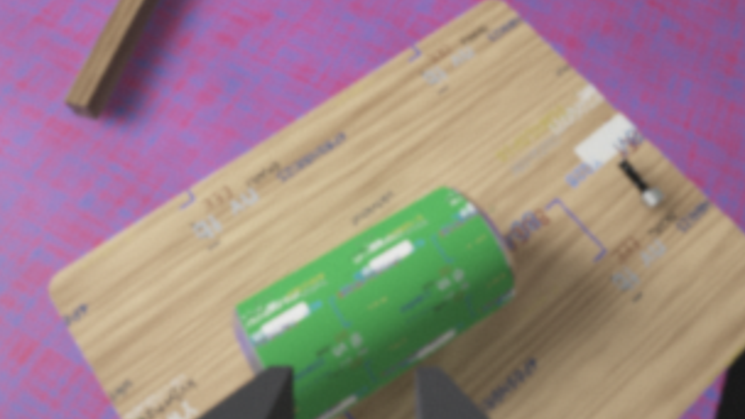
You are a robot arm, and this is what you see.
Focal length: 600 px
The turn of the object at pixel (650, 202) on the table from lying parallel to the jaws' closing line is 58 degrees.
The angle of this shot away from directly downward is 20 degrees.
